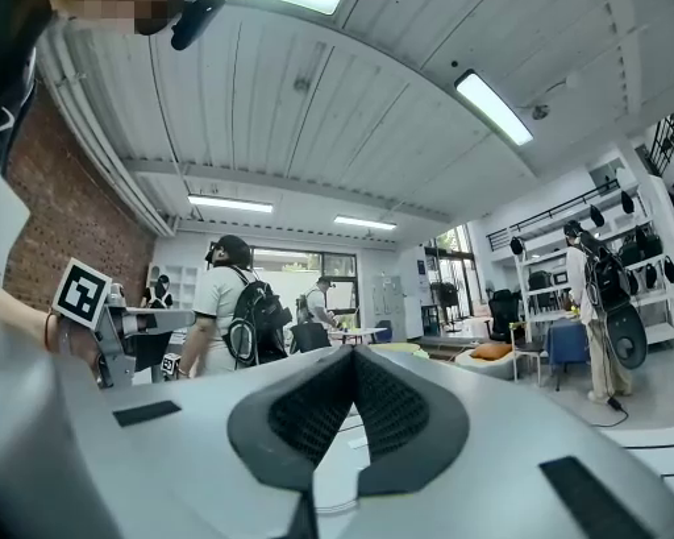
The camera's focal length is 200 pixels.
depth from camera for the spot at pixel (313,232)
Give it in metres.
About 4.463 metres.

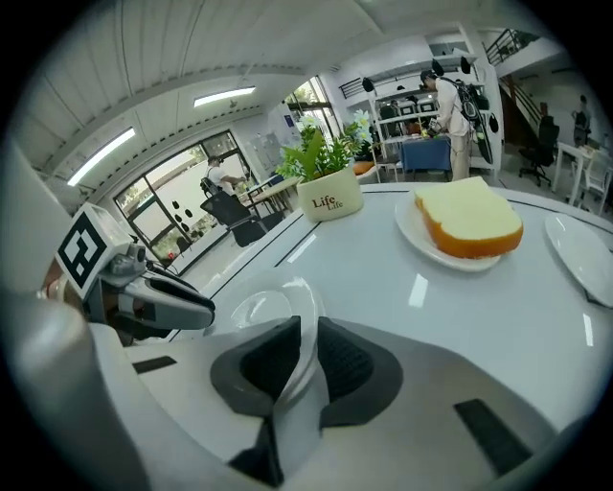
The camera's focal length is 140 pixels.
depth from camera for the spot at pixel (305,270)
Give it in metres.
About 0.186 metres.

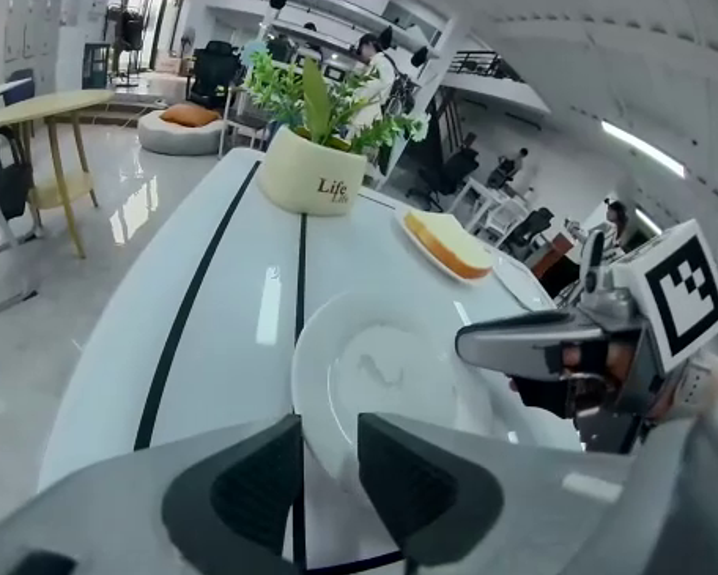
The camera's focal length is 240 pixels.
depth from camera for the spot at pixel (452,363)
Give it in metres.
About 0.167 metres.

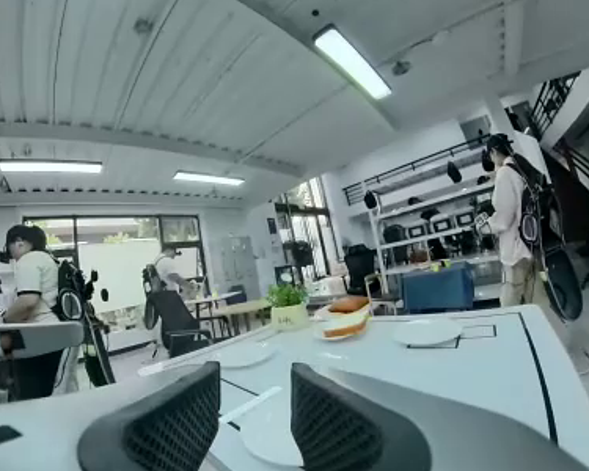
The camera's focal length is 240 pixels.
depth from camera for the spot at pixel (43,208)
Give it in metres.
About 2.556 metres.

